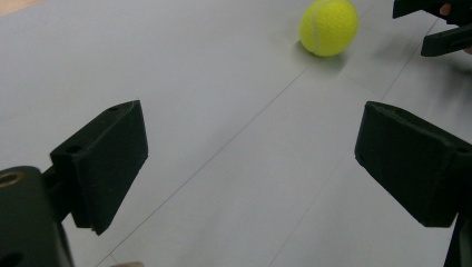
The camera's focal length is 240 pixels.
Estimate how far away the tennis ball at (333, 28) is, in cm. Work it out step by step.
Physical span ≈ 6.3 cm
Endpoints: (300, 28), (356, 28)
Span in pixels = 356 − 300 = 56 px
Depth = focal length × physical span / span in pixels = 240 × 6.3 / 56 = 27.0 cm
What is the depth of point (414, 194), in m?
0.070
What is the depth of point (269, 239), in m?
0.188
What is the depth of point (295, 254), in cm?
18.5
